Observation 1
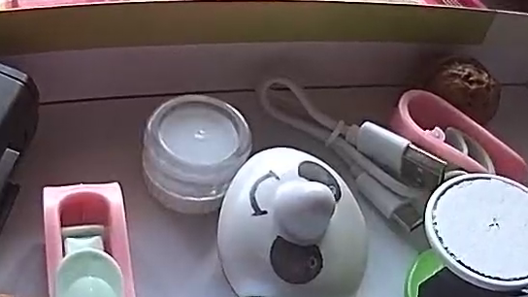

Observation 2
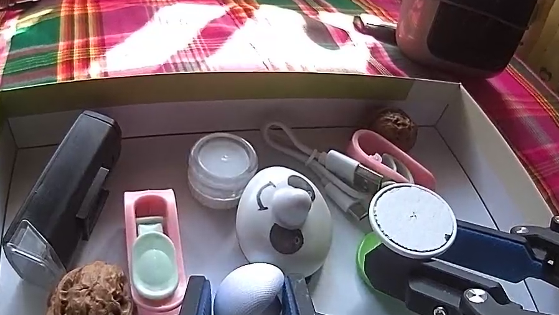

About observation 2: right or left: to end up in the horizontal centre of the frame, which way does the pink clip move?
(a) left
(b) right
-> a
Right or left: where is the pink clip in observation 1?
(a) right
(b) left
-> a
